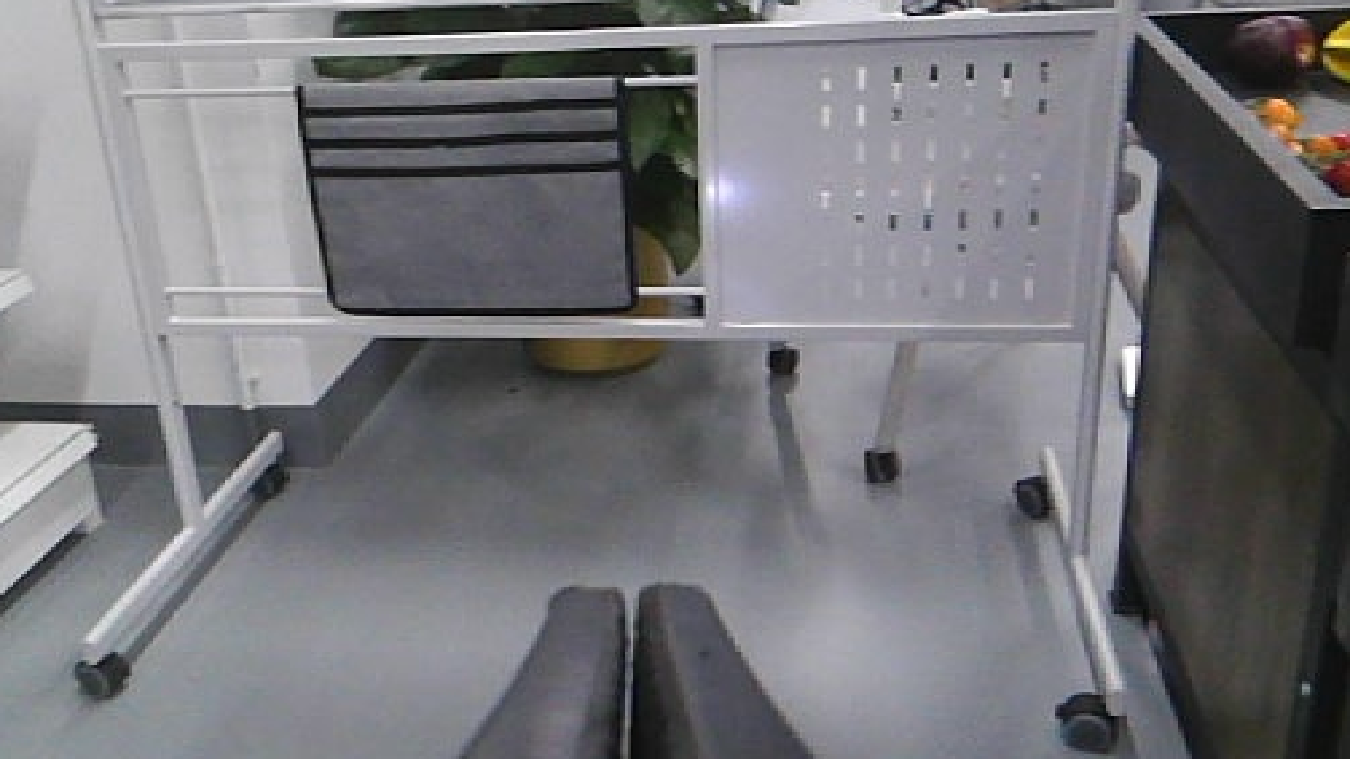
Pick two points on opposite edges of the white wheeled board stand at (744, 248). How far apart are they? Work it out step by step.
Real span ≈ 120.8 cm
Edge pixels: (124, 248), (1109, 248)
Apparent span = 1109 − 124 = 985 px
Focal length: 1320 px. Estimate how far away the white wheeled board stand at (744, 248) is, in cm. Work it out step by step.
Distance = focal length × real span ÷ apparent span = 1320 × 120.8 ÷ 985 = 161.9 cm
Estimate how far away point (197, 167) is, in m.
2.023
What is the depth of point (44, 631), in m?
1.835
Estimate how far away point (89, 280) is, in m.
2.160
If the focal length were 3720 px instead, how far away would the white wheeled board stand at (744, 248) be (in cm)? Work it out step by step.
Distance = focal length × real span ÷ apparent span = 3720 × 120.8 ÷ 985 = 456.2 cm
